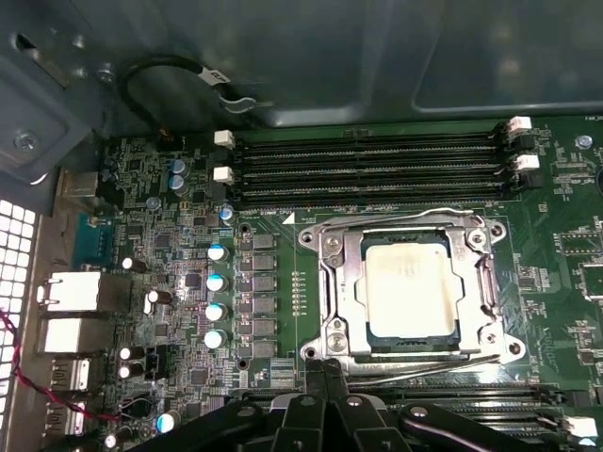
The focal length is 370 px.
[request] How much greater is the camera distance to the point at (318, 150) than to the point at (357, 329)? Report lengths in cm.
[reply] 2.7 cm.
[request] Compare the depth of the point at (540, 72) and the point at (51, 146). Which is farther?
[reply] The point at (540, 72).
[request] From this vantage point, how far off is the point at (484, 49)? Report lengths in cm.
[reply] 15.3 cm.
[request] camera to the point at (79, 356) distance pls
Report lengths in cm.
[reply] 16.5 cm.
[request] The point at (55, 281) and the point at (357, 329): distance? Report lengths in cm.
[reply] 13.5 cm.
